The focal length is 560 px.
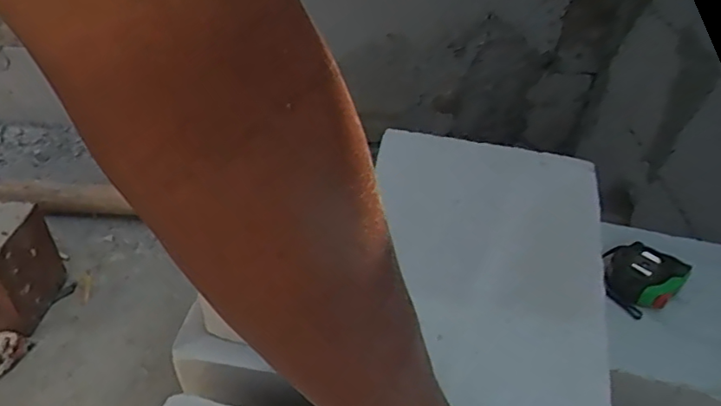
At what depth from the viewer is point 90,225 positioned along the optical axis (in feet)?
3.74

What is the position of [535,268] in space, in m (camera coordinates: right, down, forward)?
(0.149, 0.056, 0.477)

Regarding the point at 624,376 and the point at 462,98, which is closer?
the point at 624,376

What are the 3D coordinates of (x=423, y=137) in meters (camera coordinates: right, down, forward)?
(0.063, -0.066, 0.562)

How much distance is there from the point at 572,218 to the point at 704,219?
1.08 metres

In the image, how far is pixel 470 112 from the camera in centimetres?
135.4

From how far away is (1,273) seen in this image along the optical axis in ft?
2.80

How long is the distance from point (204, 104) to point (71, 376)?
88.9 centimetres

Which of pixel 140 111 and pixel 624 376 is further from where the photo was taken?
pixel 624 376

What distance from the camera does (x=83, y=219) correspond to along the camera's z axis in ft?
3.75

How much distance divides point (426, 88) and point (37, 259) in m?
0.92

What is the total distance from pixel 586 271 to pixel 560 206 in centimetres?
6.6

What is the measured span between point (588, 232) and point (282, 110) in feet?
1.29

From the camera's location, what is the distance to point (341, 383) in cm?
24.1

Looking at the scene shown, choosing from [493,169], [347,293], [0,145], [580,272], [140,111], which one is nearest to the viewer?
[140,111]

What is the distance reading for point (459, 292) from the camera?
46.1 centimetres

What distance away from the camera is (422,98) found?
4.578 ft

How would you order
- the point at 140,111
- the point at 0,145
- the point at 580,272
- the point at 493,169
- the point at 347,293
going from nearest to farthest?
1. the point at 140,111
2. the point at 347,293
3. the point at 580,272
4. the point at 493,169
5. the point at 0,145

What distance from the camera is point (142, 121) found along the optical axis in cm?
16.8

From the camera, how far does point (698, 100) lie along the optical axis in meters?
0.99

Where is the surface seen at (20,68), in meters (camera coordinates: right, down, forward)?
(-0.775, -0.305, 1.274)

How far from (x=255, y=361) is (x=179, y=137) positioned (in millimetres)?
473

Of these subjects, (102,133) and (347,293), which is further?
(347,293)
